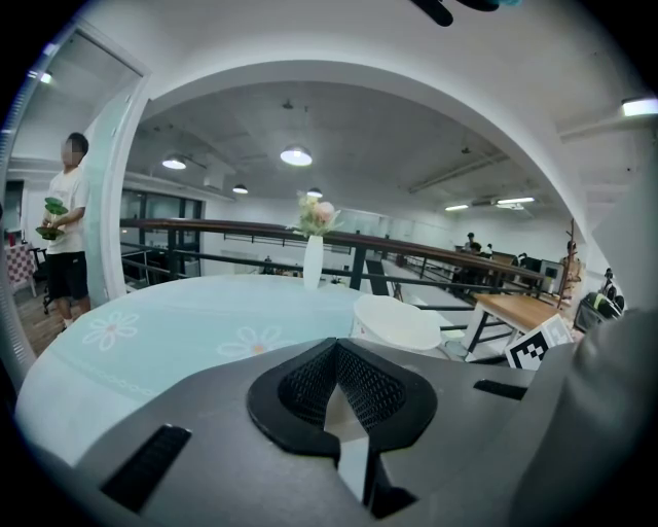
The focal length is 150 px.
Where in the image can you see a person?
[67, 226]

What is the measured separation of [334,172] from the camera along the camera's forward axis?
4.61 metres

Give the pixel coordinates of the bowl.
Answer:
(396,322)

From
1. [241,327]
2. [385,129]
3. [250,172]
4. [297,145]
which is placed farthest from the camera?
[250,172]

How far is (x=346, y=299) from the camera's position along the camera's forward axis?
558 millimetres

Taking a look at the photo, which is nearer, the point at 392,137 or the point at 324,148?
the point at 392,137

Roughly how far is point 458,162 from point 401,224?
2.96m

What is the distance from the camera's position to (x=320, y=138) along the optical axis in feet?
9.90

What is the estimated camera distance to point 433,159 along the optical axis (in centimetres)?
308.7

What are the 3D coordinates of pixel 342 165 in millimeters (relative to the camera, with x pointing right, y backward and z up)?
(300, -4184, 2910)

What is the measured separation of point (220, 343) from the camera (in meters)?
0.24

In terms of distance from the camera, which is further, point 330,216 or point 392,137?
point 392,137

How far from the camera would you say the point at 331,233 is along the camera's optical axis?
2.718ft

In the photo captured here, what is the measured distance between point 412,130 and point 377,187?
2592 mm

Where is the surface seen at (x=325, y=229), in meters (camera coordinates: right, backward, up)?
(-0.027, -0.565, 0.125)

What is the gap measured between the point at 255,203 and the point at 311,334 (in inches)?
234.37

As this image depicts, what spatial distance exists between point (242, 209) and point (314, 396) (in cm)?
630.8

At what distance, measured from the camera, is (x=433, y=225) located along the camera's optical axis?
17.717ft

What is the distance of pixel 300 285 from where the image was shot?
2.042 feet
